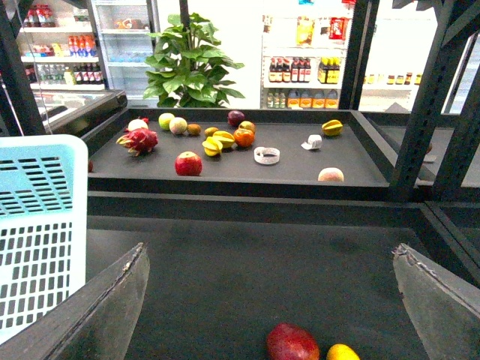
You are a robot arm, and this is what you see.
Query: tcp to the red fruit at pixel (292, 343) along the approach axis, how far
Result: About 0.208 metres.
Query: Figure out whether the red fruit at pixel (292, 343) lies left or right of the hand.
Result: Right.
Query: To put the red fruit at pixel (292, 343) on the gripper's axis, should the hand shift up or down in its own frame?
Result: Down.
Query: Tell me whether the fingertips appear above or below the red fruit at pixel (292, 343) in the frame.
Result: Above.
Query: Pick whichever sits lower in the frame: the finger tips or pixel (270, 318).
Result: Pixel (270, 318).
